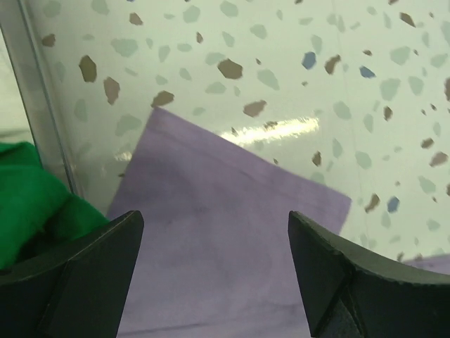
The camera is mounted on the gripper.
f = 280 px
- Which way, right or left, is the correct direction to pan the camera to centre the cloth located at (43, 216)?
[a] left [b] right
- [a]
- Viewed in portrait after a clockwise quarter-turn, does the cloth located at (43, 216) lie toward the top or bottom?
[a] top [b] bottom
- [a]
